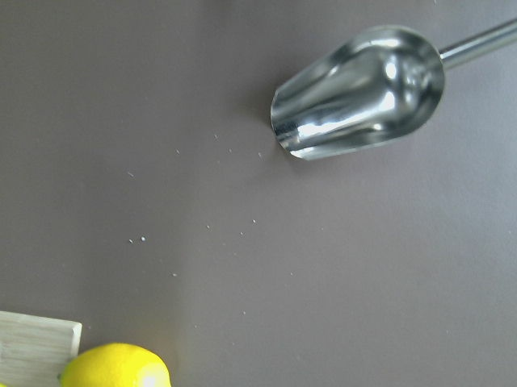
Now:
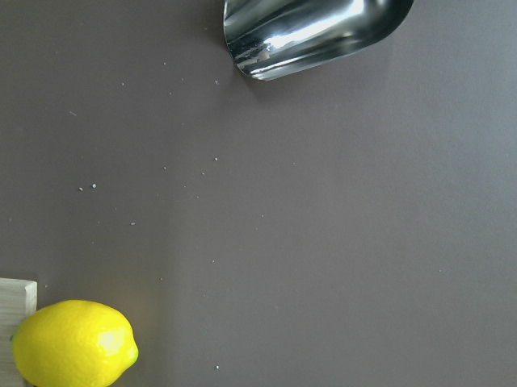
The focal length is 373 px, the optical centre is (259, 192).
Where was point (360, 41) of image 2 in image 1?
[389, 133]
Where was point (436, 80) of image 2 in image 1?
[450, 165]
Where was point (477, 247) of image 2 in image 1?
[480, 315]
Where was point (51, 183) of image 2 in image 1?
[105, 234]
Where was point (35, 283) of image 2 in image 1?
[80, 324]
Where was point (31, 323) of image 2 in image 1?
[80, 364]
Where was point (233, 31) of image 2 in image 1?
[279, 115]
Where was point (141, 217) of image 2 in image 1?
[183, 269]
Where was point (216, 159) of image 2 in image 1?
[253, 221]
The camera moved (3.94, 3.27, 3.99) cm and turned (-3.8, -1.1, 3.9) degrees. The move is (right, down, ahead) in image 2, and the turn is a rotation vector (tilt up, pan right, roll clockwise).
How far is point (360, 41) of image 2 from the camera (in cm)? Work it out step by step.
In image 1: (389, 133)
Lens distortion: small
Without the rotation = (389, 133) rotated by (3.8, 1.1, -3.9) degrees = (394, 98)
Disparity in y = 98 − 41 = 57 px
Pixels from centre = 98 − 192 = -94 px
Depth = (focal length × move down − pixels from centre × move ahead) ÷ disparity = (373 × 3.27 − (-94) × 3.99) ÷ 57 = (1219.71 − (-375.06)) ÷ 57 = 1594.77 ÷ 57 = 28.0 cm
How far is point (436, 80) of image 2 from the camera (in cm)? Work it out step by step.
In image 1: (450, 165)
Lens distortion: small
Without the rotation = (450, 165) rotated by (3.8, 1.1, -3.9) degrees = (458, 126)
Disparity in y = 126 − 80 = 46 px
Pixels from centre = 126 − 192 = -66 px
Depth = (focal length × move down − pixels from centre × move ahead) ÷ disparity = (373 × 3.27 − (-66) × 3.99) ÷ 46 = (1219.71 − (-263.34)) ÷ 46 = 1483.05 ÷ 46 = 32.2 cm
